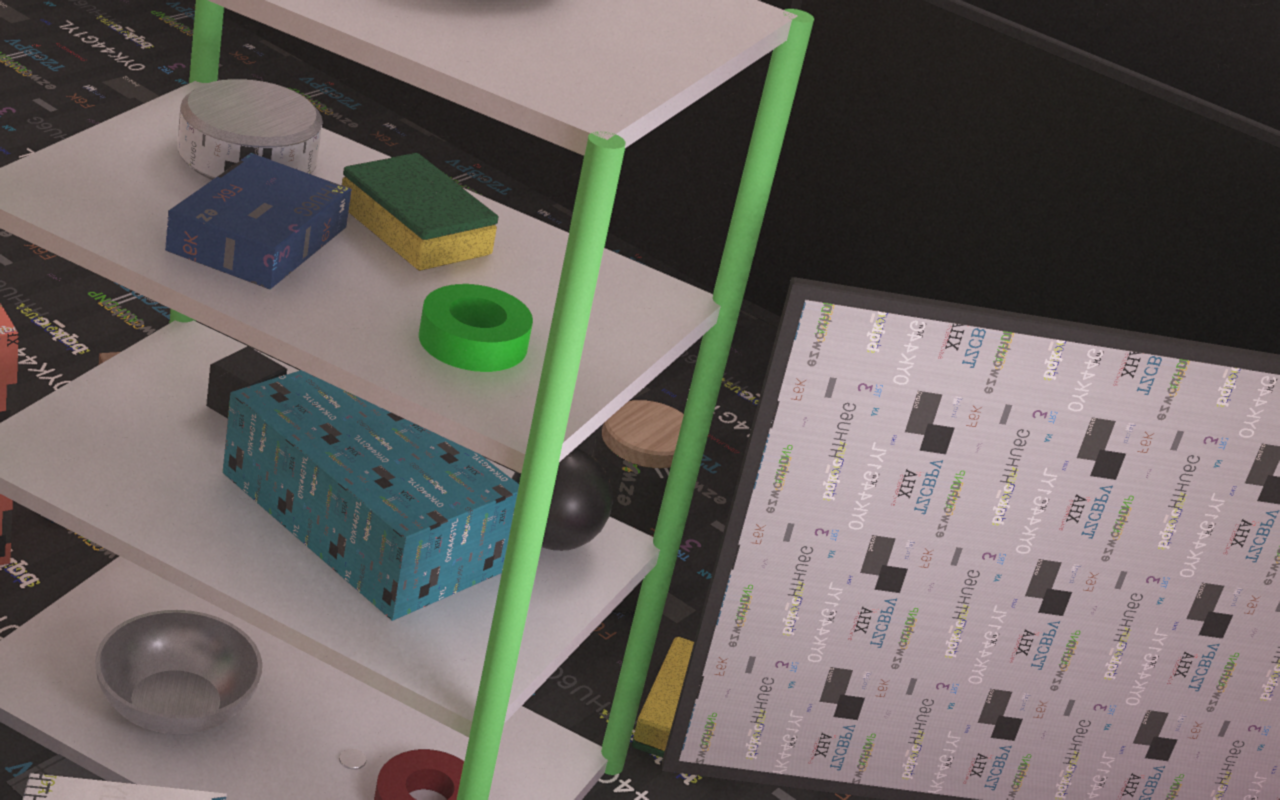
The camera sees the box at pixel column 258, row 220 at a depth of 1.14 meters.
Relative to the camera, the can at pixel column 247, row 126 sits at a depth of 1.22 meters.
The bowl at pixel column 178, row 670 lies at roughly 1.40 meters from the camera.
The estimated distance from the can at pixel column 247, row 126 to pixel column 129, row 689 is 0.40 meters.
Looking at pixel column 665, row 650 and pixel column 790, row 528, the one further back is pixel column 665, row 650.
